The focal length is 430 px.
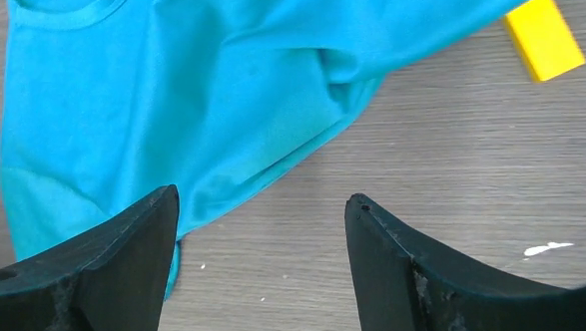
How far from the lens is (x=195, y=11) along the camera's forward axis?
0.27 metres

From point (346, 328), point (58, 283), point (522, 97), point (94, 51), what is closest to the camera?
point (58, 283)

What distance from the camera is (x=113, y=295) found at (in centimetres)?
8.8

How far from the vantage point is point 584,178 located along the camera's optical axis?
0.891 feet

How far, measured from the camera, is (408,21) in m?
0.27

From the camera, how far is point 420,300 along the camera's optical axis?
0.08 metres

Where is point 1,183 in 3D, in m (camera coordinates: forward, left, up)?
(0.336, 0.238, -0.015)

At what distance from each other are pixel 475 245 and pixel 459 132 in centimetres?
7.3

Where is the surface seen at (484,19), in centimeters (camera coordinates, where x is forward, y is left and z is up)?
(25.8, -11.3, 8.7)

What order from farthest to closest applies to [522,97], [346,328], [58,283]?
[346,328]
[522,97]
[58,283]

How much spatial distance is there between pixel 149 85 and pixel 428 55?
0.18 m

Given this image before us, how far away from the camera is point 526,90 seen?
10.83 inches

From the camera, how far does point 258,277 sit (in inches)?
12.11

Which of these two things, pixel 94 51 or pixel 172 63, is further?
pixel 94 51

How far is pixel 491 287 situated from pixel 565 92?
9.85 inches

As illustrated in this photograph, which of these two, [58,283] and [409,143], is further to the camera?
[409,143]

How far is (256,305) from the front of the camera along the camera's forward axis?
30.8cm

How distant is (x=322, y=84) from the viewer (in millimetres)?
279

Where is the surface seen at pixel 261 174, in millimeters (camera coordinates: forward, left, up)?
(302, 23, -6)

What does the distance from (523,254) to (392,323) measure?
0.22 metres

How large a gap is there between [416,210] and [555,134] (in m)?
0.10

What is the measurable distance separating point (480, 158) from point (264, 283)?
0.550ft
